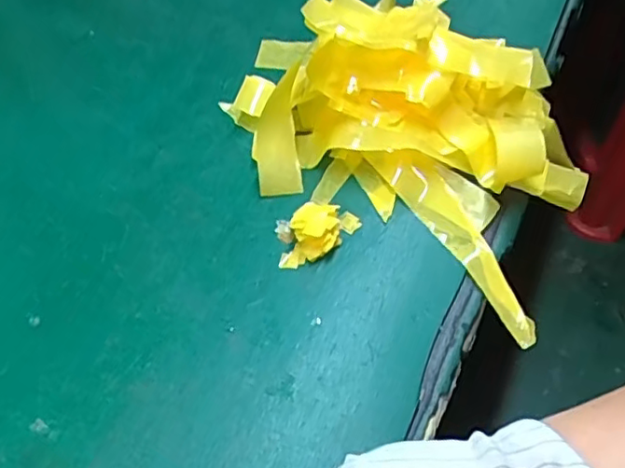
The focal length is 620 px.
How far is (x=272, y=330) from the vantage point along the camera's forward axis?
0.349 meters

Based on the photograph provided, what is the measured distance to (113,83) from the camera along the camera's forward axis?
1.539 feet

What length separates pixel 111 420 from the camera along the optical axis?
326mm

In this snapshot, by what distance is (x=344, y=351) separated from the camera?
0.340 m

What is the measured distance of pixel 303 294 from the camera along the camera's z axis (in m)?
0.360

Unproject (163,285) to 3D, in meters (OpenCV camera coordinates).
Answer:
(-0.089, 0.031, 0.370)

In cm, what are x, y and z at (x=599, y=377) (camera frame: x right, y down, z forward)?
(48.3, 24.1, 103.6)

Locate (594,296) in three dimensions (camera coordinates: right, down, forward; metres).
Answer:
(0.517, 0.115, 1.129)

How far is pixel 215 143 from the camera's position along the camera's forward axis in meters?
0.427

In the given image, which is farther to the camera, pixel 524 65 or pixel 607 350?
pixel 607 350

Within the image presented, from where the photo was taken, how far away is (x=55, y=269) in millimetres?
379

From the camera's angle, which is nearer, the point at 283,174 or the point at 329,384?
the point at 329,384

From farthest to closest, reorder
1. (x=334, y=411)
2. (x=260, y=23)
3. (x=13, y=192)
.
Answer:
(x=260, y=23), (x=13, y=192), (x=334, y=411)

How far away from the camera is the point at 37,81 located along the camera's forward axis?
1.571 ft

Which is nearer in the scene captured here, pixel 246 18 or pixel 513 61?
pixel 513 61

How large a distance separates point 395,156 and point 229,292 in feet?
0.435

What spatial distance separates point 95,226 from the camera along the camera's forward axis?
0.395 metres

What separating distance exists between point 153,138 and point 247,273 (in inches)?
5.25

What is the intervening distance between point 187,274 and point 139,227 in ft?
0.164

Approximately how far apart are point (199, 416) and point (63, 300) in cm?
11.3

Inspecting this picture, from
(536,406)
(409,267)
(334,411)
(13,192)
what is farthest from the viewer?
(536,406)

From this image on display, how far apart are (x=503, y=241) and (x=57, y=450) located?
0.276 m

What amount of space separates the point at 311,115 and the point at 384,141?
0.062 m
